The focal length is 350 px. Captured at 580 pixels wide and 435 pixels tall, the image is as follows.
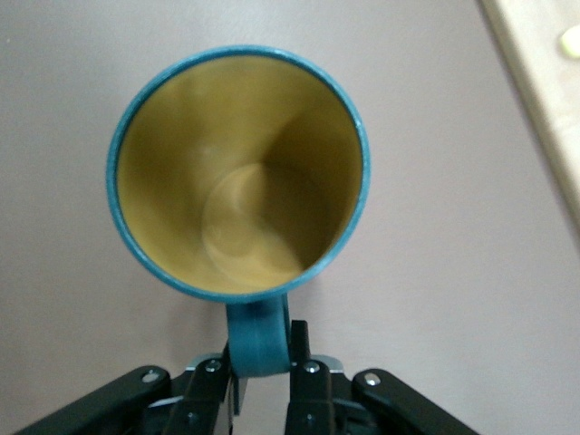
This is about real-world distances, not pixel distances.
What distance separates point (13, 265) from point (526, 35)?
400mm

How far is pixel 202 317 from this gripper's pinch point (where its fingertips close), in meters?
0.078

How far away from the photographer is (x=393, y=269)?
242 mm

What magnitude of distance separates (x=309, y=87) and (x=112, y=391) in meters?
0.117

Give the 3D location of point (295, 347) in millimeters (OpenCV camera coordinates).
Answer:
(1, 49, 135)

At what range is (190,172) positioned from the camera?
15.8cm

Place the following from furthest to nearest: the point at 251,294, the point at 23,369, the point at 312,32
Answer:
the point at 312,32, the point at 23,369, the point at 251,294

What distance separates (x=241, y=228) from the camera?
0.186m

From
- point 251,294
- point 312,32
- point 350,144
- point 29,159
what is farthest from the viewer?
point 312,32

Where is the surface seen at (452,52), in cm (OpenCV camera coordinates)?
(12.6, -13.3, 27.4)

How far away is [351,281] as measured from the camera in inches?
9.36

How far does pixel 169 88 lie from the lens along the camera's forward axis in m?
0.114

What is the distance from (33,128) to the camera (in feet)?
0.773

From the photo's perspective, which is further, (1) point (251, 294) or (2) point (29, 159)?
(2) point (29, 159)

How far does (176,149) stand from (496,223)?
0.745 ft

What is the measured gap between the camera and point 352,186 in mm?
129

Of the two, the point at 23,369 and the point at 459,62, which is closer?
the point at 23,369

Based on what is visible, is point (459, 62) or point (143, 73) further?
point (459, 62)

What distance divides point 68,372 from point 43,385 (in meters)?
0.015

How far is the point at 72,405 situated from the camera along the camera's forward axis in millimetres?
98

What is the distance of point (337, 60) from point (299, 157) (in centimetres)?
12.7

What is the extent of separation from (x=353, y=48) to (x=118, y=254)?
0.226m

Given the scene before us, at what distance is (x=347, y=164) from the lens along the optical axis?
0.137 m

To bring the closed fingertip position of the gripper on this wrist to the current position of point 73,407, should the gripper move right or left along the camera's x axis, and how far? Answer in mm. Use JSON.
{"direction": "left", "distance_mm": 51}

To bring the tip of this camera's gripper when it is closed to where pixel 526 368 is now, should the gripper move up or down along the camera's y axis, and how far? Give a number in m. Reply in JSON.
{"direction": "down", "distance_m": 0.038}

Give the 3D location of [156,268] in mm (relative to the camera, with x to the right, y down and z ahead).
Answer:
(-41, 14, 105)

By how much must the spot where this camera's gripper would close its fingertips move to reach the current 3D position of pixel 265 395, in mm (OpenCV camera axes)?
(-7, 48, 57)
